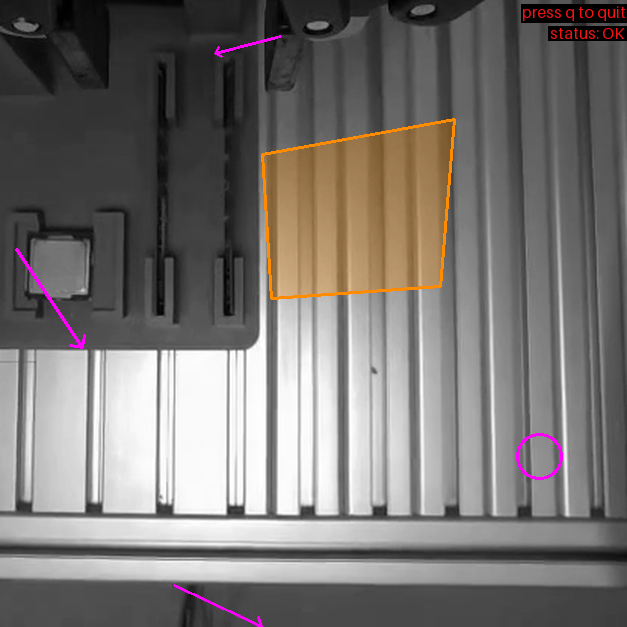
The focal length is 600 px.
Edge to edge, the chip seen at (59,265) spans 3.3 cm.
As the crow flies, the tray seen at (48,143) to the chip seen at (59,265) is 7.2 cm.
